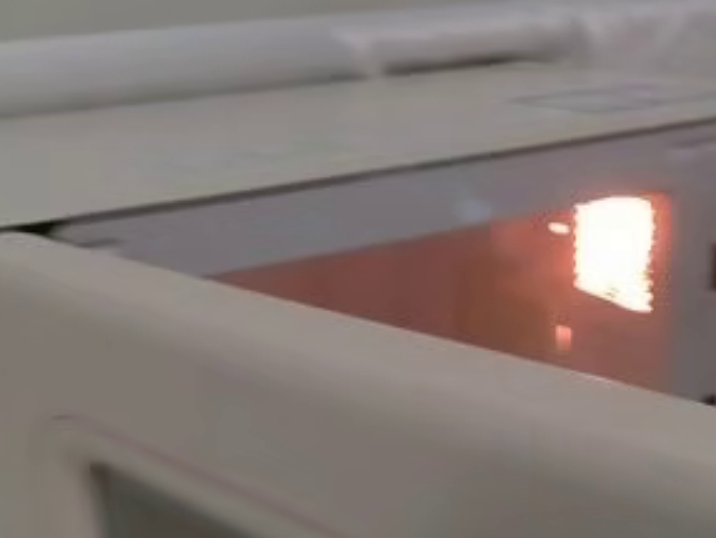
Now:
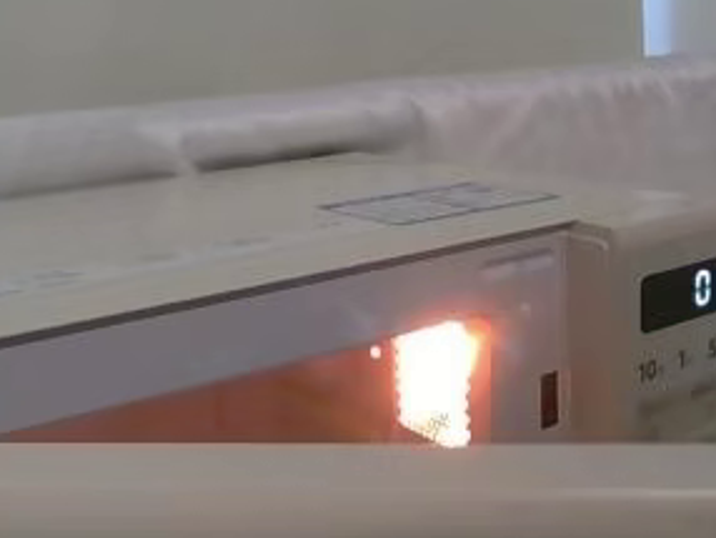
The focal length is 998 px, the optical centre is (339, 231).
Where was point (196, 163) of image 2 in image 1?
[384, 67]
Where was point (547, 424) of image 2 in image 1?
[715, 288]
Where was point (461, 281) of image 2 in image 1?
[647, 159]
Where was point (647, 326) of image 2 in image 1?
out of view
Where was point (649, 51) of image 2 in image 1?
out of view
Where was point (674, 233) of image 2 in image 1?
out of view
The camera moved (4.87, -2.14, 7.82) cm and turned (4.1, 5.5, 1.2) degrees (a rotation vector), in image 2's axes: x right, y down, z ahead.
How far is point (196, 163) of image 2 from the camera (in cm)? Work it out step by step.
In image 1: (384, 67)
Lens distortion: small
With the camera's turn undone = (384, 67) rotated by (-4.1, -5.5, -1.2) degrees = (285, 140)
Parallax in x = 285 − 196 = 89 px
Pixels from centre = 285 − 339 = -54 px
Depth = (focal length × move right − pixels from centre × move ahead) / parallax = (998 × 4.87 − (-54) × 7.82) / 89 = (4860.26 − (-422.28)) / 89 = 5282.54 / 89 = 59.4 cm
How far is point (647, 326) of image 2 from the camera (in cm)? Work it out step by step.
In image 1: out of view, so can't triangulate
Depth by eye ≈ 39.6 cm
